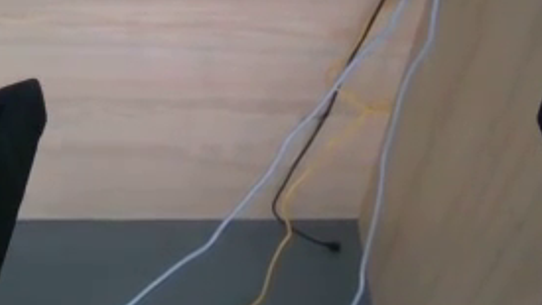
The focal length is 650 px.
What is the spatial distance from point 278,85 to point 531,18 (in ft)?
1.456

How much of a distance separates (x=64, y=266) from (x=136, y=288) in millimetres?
141

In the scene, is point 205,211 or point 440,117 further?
point 205,211

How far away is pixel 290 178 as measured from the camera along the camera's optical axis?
117.3cm

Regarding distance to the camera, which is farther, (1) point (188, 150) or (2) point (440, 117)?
(1) point (188, 150)

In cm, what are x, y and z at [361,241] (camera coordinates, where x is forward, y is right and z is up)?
(124.4, 17.2, -17.1)

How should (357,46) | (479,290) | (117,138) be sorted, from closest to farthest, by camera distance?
(479,290)
(357,46)
(117,138)

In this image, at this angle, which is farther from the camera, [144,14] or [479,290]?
[144,14]

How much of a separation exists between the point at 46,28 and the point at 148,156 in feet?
0.992

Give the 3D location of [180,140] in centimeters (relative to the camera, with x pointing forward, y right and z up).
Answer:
(108.8, -15.4, 1.8)

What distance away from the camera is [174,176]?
115.7cm

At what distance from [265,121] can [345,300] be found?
0.365 m

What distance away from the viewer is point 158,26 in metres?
0.913

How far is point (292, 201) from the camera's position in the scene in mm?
1221

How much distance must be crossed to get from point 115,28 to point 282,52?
0.248 meters

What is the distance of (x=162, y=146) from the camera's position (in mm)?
1098

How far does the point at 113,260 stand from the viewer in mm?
1181

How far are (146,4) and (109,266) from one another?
0.521 m

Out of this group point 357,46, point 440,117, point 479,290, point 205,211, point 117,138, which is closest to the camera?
point 479,290

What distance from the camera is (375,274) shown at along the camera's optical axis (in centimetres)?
114.3

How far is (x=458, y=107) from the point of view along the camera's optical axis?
81.0cm

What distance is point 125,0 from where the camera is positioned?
0.877 m

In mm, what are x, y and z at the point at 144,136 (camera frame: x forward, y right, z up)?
(1079, -213, 25)
